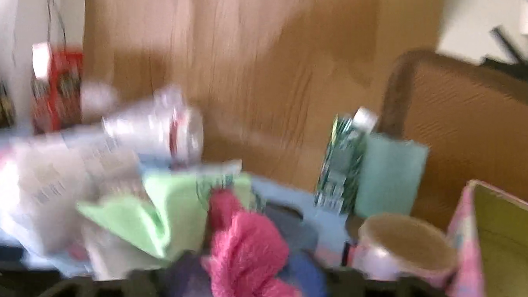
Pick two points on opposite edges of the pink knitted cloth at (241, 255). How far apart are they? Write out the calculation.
Physical span ≈ 5.9 cm
Edge pixels: (204, 267), (285, 243)
Span in pixels = sqrt((285 - 204)^2 + (267 - 243)^2) = 84 px
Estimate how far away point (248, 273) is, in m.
0.18
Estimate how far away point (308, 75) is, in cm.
40.4
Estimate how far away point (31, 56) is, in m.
0.57
